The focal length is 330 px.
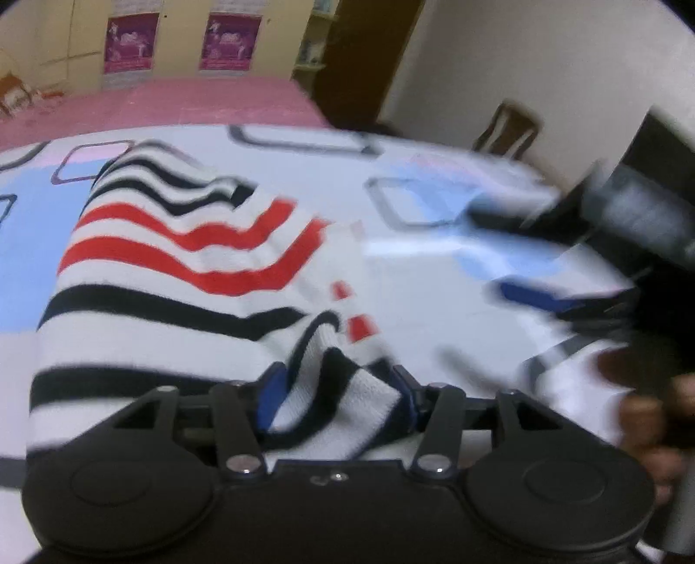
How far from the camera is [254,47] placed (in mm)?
1757

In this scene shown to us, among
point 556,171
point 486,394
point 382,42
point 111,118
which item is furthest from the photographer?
point 382,42

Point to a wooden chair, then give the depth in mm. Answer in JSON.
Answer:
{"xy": [508, 130], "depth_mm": 1816}

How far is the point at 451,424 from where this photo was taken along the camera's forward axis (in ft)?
0.246

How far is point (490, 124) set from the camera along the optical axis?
193.6cm

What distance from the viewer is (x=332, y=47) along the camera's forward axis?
225.7 cm

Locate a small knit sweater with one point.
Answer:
(183, 260)

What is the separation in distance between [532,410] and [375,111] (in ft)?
11.445

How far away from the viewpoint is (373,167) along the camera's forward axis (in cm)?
46.0

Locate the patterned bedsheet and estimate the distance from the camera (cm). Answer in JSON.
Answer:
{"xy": [435, 278], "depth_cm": 31.5}

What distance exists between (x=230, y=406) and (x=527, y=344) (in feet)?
0.978

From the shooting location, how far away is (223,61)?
1752 millimetres

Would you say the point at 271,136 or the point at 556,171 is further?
the point at 556,171

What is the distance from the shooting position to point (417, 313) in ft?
0.890

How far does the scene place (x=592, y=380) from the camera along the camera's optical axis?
0.275 metres

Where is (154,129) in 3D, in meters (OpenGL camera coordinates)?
(-0.285, 0.252, -0.384)

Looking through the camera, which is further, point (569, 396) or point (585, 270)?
point (585, 270)

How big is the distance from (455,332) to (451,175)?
1.261 ft

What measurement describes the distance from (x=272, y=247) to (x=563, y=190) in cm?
182.8

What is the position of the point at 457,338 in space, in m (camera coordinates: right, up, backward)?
(0.099, -0.038, -0.264)
